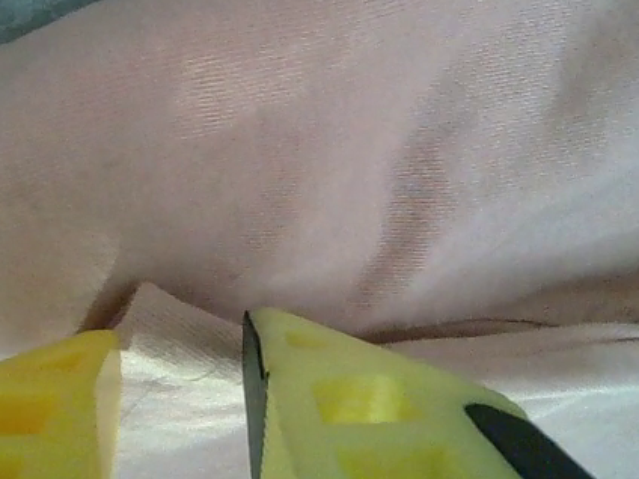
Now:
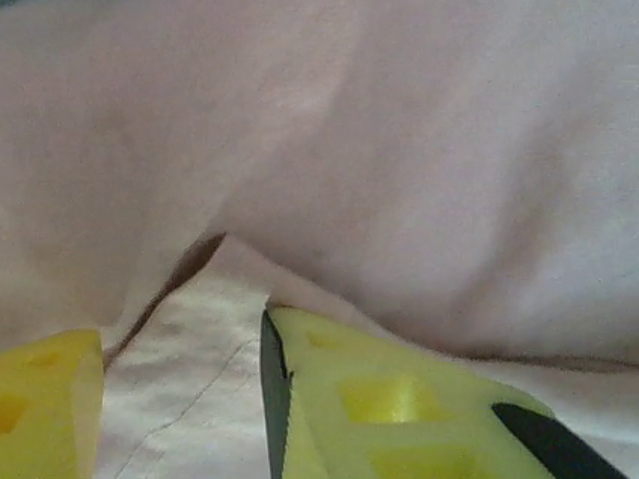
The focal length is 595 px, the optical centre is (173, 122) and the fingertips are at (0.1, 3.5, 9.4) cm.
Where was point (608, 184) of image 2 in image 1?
[477, 177]
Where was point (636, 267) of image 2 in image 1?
[505, 243]
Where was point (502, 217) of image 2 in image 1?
[388, 216]
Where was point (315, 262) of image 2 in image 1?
[227, 285]
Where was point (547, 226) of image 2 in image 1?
[429, 218]
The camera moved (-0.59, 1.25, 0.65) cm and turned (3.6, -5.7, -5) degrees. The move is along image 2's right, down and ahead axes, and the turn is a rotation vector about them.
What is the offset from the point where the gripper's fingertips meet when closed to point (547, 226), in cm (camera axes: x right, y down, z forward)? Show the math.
Match in image 1: (429, 218)
Lens distortion: small
With the camera's turn undone = (429, 218) rotated by (-3.6, 5.7, 5) degrees = (495, 289)
Parallax in y = 289 - 226 = 63 px
Pixels from centre = 289 - 122 = 167 px
Depth = (focal length × move down - pixels from centre × move ahead) / parallax = (595 × 1.25 - 167 × 0.65) / 63 = (743.75 - 108.55) / 63 = 635.2 / 63 = 10.1 cm
Right of the camera = (x - centre x) × depth / focal length = (547 - 173) × 10.1 / 595 = 6.3 cm
Down from the camera = (y - centre y) × depth / focal length = (226 - 122) × 10.1 / 595 = 1.8 cm
Offset = (right, down, depth) - fingertips = (6.3, 1.8, 10.1) - (0.1, 3.5, 9.4) = (6.2, -1.7, 0.7) cm
Between the fingers? no
